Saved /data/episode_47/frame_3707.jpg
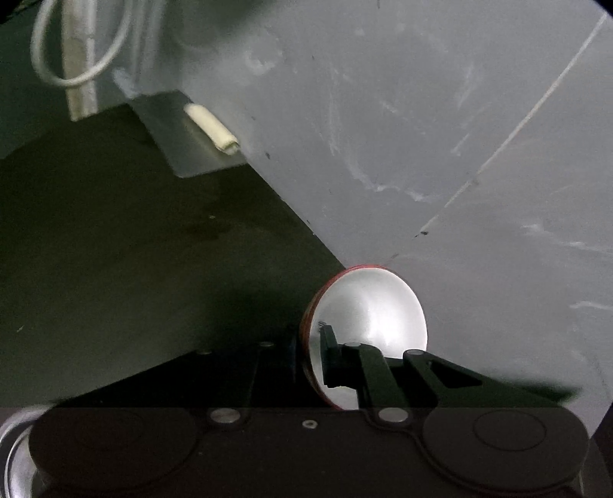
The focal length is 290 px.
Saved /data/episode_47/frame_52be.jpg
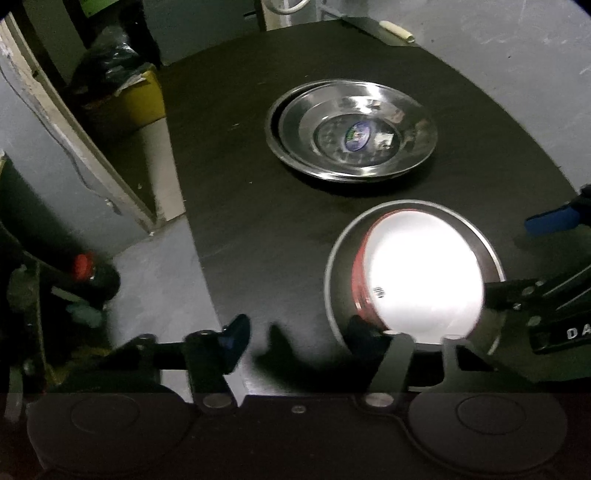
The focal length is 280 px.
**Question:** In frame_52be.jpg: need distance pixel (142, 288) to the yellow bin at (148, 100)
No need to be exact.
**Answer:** 1.15 m

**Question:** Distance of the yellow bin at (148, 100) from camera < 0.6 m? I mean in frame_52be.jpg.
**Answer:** no

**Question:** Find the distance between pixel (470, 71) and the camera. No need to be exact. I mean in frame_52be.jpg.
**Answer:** 0.33 m

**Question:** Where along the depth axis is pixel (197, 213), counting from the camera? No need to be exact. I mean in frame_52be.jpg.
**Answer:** 0.25 m

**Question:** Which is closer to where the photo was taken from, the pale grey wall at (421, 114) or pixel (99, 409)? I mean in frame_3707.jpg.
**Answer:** pixel (99, 409)

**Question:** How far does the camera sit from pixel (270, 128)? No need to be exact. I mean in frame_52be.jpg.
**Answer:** 0.25 m

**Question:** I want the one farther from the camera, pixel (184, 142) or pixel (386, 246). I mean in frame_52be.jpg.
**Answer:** pixel (184, 142)

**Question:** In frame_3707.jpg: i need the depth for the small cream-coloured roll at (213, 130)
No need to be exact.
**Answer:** 0.28 m

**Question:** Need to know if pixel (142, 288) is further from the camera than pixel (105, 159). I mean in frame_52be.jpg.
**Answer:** yes

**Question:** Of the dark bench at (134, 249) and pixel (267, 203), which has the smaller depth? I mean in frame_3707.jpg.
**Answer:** the dark bench at (134, 249)

